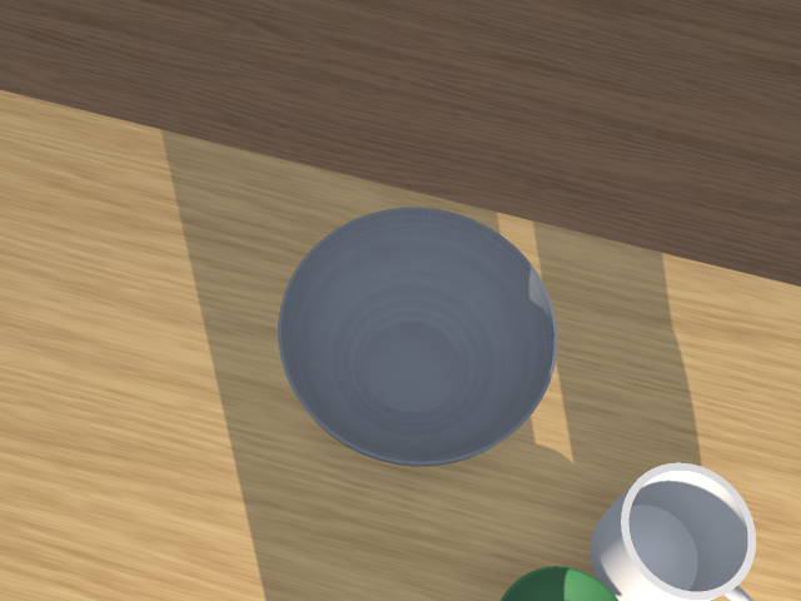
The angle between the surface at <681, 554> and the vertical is 90 deg.
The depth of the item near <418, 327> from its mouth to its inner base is 7.2 centimeters.
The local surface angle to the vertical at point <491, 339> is 48 deg.
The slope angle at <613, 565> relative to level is 89 deg.
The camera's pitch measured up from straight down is 26 deg.
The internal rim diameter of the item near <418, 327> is 18.6 centimeters.
